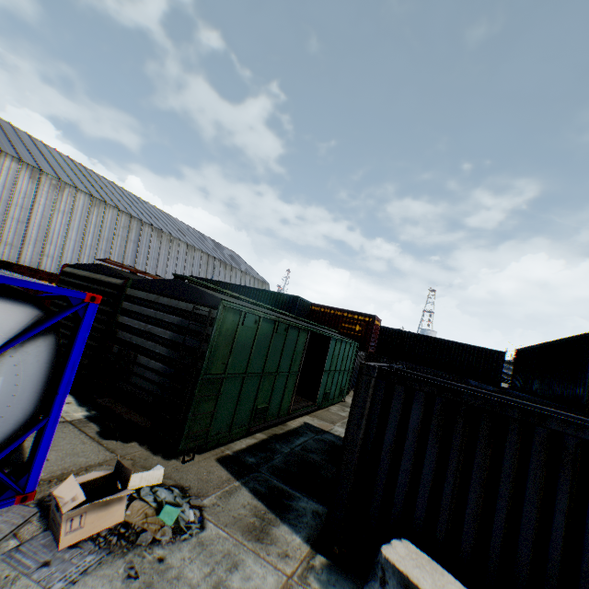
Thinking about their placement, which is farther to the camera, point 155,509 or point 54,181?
point 54,181

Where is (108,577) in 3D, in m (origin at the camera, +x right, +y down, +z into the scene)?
(-2.13, 3.24, 3.37)

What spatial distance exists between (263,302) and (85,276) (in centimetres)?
1620

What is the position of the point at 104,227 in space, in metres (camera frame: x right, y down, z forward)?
(-19.85, -6.97, 30.77)

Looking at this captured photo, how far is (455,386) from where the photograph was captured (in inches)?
253

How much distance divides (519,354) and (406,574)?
72.9ft

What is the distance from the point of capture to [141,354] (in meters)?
7.14

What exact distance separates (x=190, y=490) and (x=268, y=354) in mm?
3795

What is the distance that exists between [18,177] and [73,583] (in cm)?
3227

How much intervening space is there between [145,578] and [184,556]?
1.78 feet

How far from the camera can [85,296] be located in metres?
4.37

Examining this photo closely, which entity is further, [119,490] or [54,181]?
[54,181]

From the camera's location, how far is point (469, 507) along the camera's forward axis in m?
3.99

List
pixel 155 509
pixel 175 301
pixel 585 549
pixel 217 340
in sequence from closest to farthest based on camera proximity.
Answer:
pixel 585 549, pixel 155 509, pixel 217 340, pixel 175 301

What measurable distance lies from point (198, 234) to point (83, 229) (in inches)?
1019

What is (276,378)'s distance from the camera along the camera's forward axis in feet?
30.0

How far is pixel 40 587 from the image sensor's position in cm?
308

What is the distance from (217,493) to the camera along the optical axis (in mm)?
5438

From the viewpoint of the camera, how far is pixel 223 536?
4438 millimetres

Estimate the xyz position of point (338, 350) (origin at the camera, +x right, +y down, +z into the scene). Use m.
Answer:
(2.14, 2.72, 14.41)

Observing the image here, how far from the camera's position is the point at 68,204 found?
1094 inches

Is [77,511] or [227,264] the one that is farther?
[227,264]

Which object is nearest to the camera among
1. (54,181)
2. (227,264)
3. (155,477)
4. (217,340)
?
(155,477)
